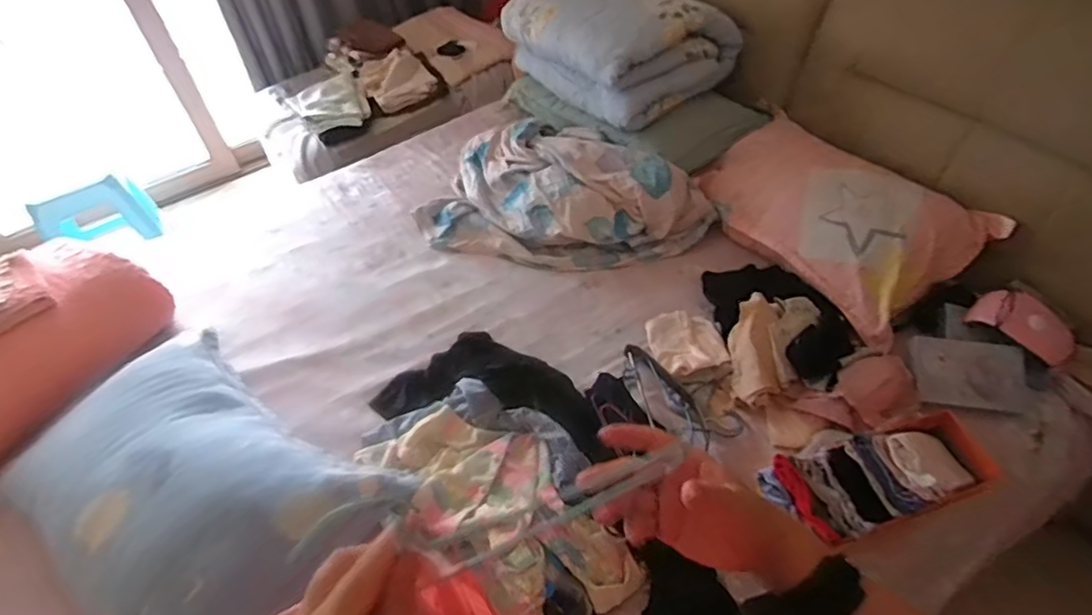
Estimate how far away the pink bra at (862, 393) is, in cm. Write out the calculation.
Opposite edges: (791, 407), (903, 361)
Physical span ≈ 23.9 cm
Span in pixels = √((903 − 791)² + (407 − 361)²) = 121 px
Focal length ≈ 620 px
Distance from the camera = focal length × physical span / span in pixels = 620 × 23.9 / 121 = 122.5 cm
